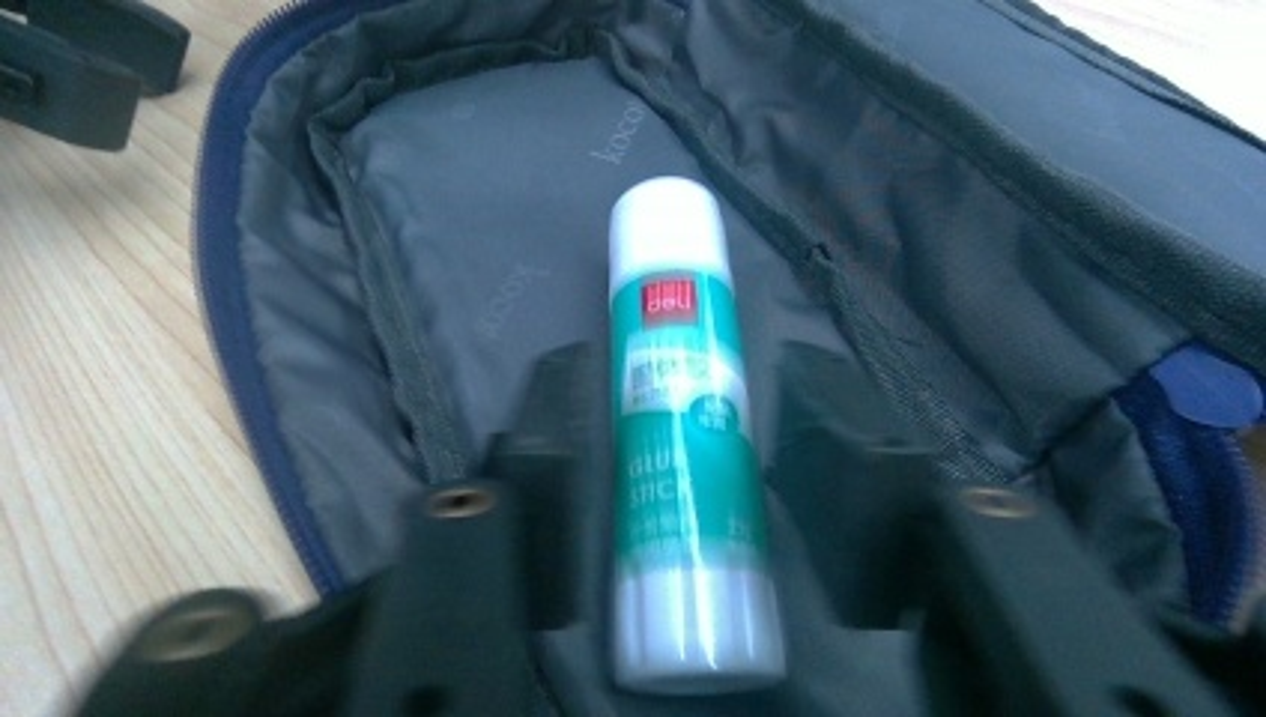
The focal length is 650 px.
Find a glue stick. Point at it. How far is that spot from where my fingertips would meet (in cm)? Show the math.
Where the fingertips would meet: pixel (683, 395), depth: about 11.2 cm
Glue stick: pixel (697, 631), depth: about 7.6 cm
Forward = object depth - fingertip depth = 7.6 - 11.2 = -3.6 cm
Right of the fingertips: about -0.1 cm
Down from the fingertips: about 2.6 cm
Distance = sqrt(forward^2 + right^2 + down^2) = sqrt((-3.6)^2 + (-0.1)^2 + 2.6^2) = 4.4 cm
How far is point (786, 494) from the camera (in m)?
0.087
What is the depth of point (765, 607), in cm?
8.0
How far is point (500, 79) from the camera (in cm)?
19.7
